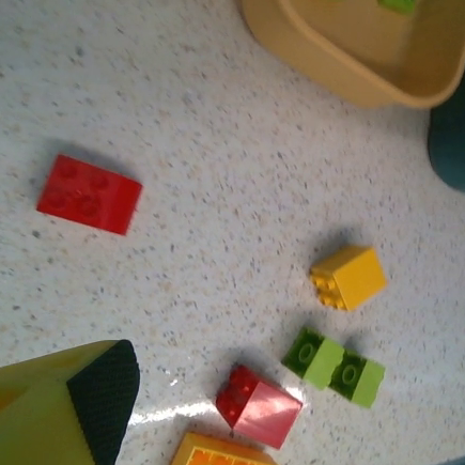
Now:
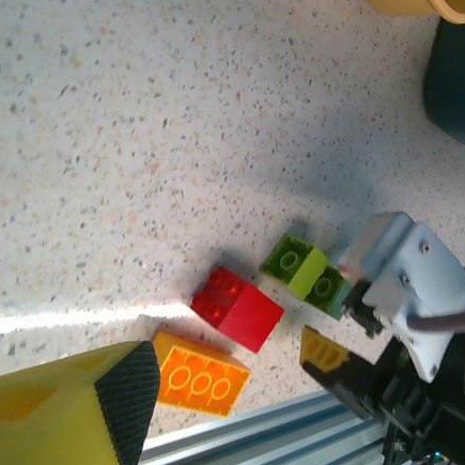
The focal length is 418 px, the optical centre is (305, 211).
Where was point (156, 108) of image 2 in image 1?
[163, 237]
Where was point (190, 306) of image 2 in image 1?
[215, 405]
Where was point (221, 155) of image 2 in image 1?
[228, 265]
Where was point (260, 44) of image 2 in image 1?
[250, 164]
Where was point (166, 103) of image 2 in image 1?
[171, 231]
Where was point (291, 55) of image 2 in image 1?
[282, 166]
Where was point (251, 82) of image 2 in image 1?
[247, 198]
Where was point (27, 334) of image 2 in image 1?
hidden
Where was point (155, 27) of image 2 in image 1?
[155, 174]
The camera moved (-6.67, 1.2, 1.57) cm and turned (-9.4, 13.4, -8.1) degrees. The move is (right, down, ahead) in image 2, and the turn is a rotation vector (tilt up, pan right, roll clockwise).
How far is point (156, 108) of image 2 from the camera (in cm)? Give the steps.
In image 1: (163, 237)
Lens distortion: small
Corrected for the turn = (163, 237) rotated by (9.4, -13.4, 8.1) degrees = (43, 137)
Shift in x = 43 - 156 = -113 px
Pixels from centre = 43 - 305 = -262 px
Depth = (focal length · move right - pixels from centre · move ahead) / shift = (418 · (-6.67) - (-262) · 1.57) / (-113) = (-2788.06 - (-411.34)) / (-113) = -2376.72 / (-113) = 21.0 cm
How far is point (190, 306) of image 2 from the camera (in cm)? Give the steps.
In image 1: (215, 405)
Lens distortion: small
Corrected for the turn = (215, 405) rotated by (9.4, -13.4, 8.1) degrees = (91, 318)
Shift in x = 91 - 190 = -99 px
Pixels from centre = 91 - 305 = -214 px
Depth = (focal length · move right - pixels from centre · move ahead) / shift = (418 · (-6.67) - (-214) · 1.57) / (-99) = (-2788.06 - (-335.98)) / (-99) = -2452.08 / (-99) = 24.8 cm
